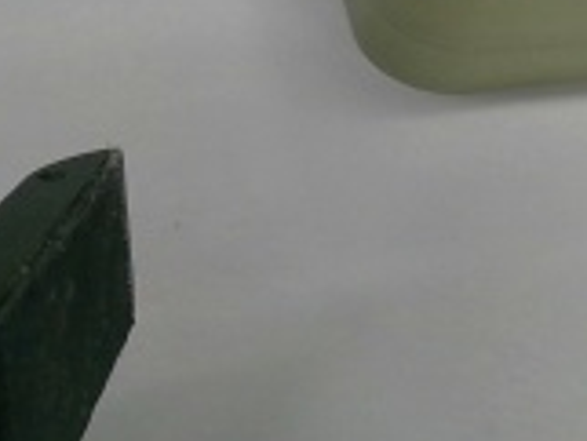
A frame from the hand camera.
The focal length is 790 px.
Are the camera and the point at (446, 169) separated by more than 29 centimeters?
No

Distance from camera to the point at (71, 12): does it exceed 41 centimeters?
No

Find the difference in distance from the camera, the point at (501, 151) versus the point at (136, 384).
Close to 3.2 centimeters.

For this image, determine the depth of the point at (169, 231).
It's 15.6 centimeters away.

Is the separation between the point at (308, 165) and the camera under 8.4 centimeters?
No

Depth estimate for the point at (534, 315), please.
Looks like 15.3 centimeters.

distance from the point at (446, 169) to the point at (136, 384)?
That's roughly 7.7 centimeters.

